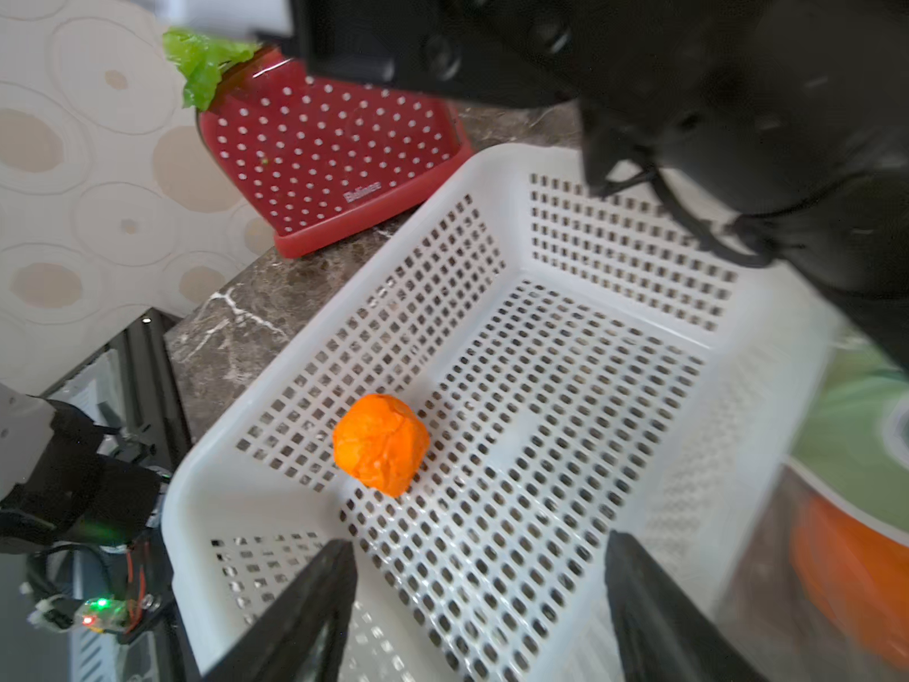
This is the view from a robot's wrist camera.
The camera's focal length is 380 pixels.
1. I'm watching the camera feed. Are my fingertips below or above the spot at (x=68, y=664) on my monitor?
above
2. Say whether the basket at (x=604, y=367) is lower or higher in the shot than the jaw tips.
higher
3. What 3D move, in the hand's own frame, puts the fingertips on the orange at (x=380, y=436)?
left: 7.0cm, then down: 8.5cm, then forward: 14.4cm
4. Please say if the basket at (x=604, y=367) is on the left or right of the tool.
right
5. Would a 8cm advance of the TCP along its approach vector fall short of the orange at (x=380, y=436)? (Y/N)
Y
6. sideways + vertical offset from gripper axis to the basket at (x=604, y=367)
right: 9.7cm, then down: 6.7cm
